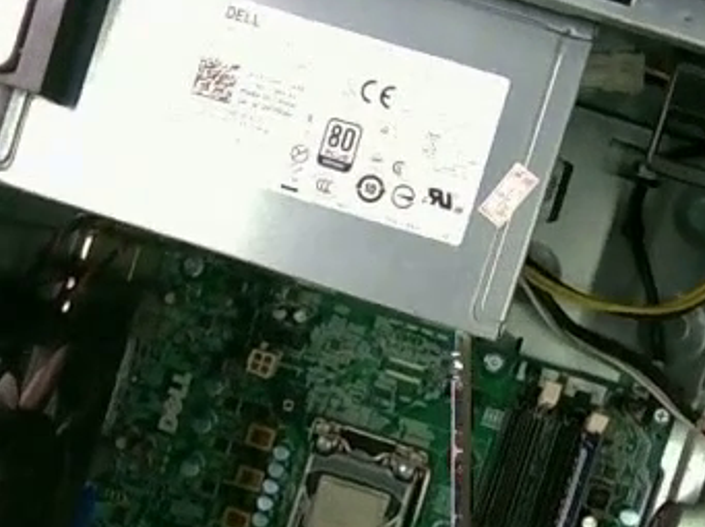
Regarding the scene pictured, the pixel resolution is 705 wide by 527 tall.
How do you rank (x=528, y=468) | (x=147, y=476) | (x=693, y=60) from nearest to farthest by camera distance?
(x=693, y=60), (x=528, y=468), (x=147, y=476)

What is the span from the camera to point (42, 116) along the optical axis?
210 millimetres

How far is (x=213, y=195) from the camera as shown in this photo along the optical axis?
8.08 inches

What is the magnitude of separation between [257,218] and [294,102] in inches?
1.17

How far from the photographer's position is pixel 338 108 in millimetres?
202

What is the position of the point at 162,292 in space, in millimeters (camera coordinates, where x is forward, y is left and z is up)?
(351, 79, -12)

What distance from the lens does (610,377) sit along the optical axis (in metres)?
0.336

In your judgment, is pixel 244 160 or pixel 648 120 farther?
pixel 648 120

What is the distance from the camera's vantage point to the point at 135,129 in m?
0.208

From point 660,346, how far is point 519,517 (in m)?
0.093

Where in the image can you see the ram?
(460, 484)

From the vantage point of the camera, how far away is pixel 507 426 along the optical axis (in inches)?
12.95

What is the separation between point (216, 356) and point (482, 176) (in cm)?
18.5

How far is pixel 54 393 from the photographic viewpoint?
0.274m

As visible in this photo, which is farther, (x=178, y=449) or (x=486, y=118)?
(x=178, y=449)

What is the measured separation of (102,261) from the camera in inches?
12.33

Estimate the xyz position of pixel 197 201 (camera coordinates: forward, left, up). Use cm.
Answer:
(20.6, 3.8, 1.5)

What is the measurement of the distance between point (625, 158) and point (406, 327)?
11.8cm
